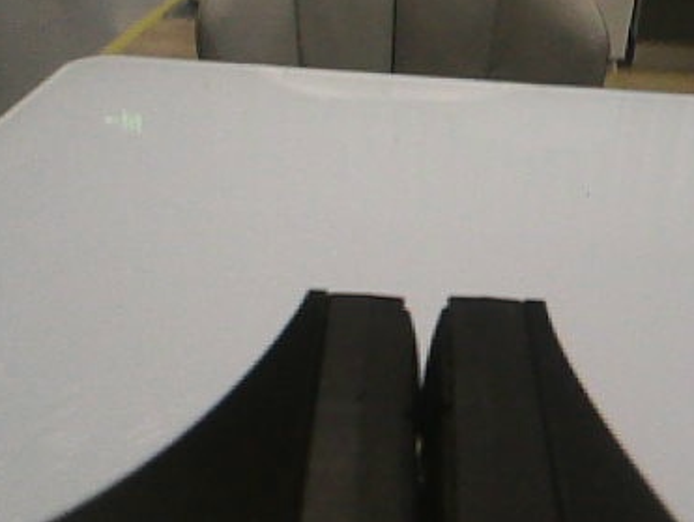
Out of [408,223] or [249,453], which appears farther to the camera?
[408,223]

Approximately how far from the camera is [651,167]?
723 mm

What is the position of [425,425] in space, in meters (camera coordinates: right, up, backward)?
(0.008, -0.017, -0.096)

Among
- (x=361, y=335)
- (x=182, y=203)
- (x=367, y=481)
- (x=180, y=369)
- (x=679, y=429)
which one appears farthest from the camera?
(x=182, y=203)

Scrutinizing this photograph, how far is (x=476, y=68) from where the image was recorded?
3.675 ft

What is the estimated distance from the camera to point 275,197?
663 mm

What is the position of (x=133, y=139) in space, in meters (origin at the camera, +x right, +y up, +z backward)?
(-0.171, 0.098, -0.751)

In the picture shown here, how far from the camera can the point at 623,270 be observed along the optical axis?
58.1 cm

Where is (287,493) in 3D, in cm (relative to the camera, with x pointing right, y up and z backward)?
(-0.5, -1.9, -8.0)

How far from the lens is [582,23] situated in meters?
1.027

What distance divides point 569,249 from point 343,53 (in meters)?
0.600

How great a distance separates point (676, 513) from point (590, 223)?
10.69 inches

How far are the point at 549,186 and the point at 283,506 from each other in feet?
2.092

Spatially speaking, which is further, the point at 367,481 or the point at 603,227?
the point at 603,227

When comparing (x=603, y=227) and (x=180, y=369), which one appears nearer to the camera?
(x=180, y=369)

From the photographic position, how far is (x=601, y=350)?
1.656 ft

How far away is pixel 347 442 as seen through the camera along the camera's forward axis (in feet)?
0.287

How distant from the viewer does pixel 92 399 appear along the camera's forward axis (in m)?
0.468

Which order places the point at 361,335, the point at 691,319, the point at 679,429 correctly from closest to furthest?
the point at 361,335
the point at 679,429
the point at 691,319

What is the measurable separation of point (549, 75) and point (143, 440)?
762 millimetres

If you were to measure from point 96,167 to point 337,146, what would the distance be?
18.5 centimetres

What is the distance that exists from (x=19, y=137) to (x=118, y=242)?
0.202 m

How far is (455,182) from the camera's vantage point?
691mm
